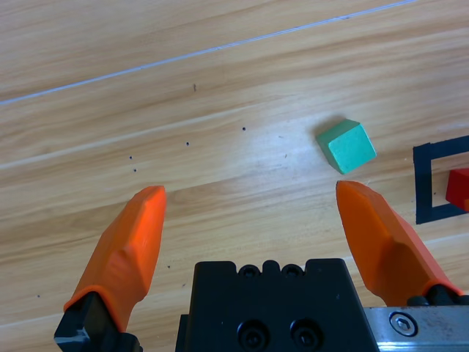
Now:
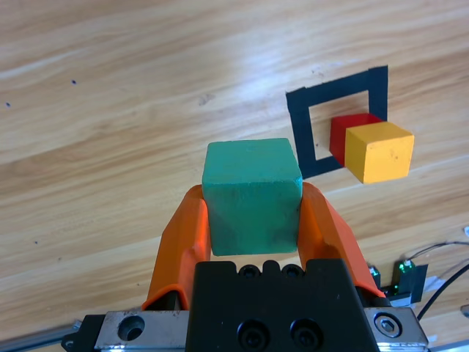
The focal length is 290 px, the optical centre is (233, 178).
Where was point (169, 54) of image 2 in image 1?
[323, 112]
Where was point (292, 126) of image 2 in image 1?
[415, 175]
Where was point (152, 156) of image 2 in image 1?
[291, 194]
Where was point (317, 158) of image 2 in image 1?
[433, 205]
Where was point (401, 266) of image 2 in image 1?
out of view
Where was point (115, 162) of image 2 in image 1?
[258, 197]
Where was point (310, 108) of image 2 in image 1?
[432, 160]
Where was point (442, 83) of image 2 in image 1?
out of view
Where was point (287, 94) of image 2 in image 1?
[414, 148]
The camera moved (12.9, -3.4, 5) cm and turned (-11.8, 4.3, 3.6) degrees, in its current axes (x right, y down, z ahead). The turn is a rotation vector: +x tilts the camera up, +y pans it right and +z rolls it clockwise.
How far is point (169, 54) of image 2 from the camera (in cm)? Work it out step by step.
In image 1: (323, 112)
Lens distortion: small
Corrected for the turn = (323, 112) rotated by (11.8, -4.3, -3.6) degrees = (299, 42)
Disparity in x = 299 − 169 = 130 px
Pixels from centre = 299 − 233 = 66 px
Depth = (focal length × move right − pixels from centre × move ahead) ÷ disparity = (290 × 12.9 − 66 × 5) ÷ 130 = (3741 − 330) ÷ 130 = 3411 ÷ 130 = 26.2 cm
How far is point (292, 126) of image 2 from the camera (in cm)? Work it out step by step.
In image 1: (415, 175)
Lens distortion: small
Corrected for the turn = (415, 175) rotated by (11.8, -4.3, -3.6) degrees = (388, 105)
Disparity in x = 388 − 292 = 96 px
Pixels from centre = 388 − 233 = 155 px
Depth = (focal length × move right − pixels from centre × move ahead) ÷ disparity = (290 × 12.9 − 155 × 5) ÷ 96 = (3741 − 775) ÷ 96 = 2966 ÷ 96 = 30.9 cm
